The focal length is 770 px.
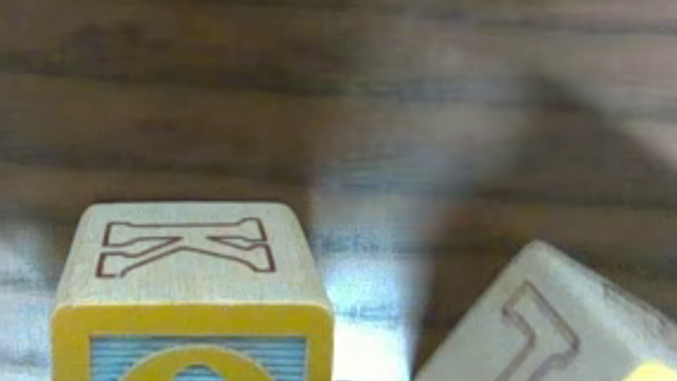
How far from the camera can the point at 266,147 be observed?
4.10 inches

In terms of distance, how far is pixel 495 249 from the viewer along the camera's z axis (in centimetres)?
11.5

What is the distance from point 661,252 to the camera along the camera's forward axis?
0.119 m

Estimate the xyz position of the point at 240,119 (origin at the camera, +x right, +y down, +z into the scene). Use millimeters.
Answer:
(-13, -9, 102)

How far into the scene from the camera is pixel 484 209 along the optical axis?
11.3 cm

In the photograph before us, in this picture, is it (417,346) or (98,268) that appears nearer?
(98,268)

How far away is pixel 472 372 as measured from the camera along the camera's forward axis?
10.9cm

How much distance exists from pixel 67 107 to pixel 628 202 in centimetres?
7.7

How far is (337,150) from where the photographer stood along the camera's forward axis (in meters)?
0.106

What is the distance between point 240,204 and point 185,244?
0.051 feet

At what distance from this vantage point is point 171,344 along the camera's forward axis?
0.077m

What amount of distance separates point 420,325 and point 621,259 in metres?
0.029

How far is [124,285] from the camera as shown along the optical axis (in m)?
0.079

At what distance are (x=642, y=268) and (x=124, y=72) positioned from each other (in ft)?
0.255

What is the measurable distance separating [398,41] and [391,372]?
50 mm

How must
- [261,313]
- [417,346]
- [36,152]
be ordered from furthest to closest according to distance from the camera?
[417,346]
[36,152]
[261,313]

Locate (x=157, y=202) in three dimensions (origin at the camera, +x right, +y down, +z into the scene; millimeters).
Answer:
(-25, 2, 104)

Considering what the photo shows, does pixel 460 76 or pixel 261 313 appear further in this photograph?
pixel 460 76

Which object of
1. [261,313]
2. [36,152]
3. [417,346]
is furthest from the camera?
[417,346]

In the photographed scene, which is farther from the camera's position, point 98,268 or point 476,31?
point 476,31

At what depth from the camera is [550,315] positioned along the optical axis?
10.3cm

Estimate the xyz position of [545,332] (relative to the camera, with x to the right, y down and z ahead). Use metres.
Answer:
(0.024, 0.017, 0.102)
